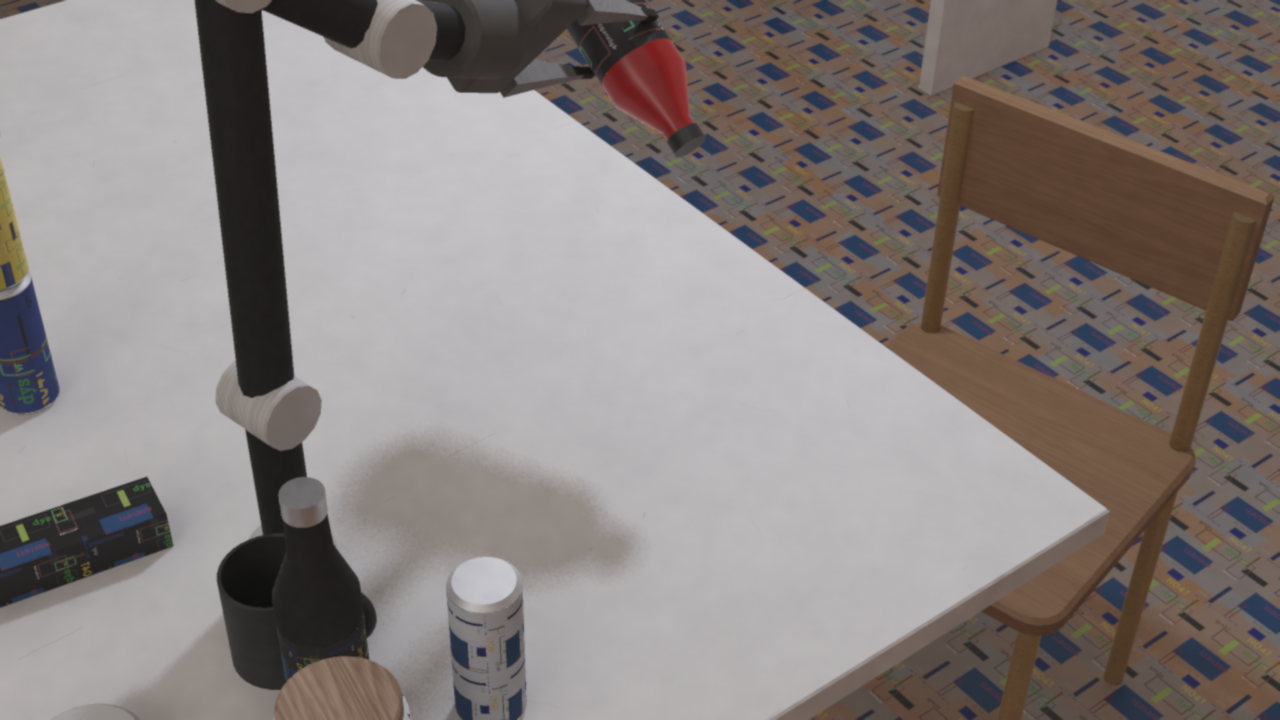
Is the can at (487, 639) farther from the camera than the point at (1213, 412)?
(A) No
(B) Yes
(A)
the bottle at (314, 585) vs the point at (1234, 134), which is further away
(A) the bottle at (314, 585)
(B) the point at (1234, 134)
(B)
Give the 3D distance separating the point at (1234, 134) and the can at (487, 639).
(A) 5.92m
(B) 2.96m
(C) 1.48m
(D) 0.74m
(B)
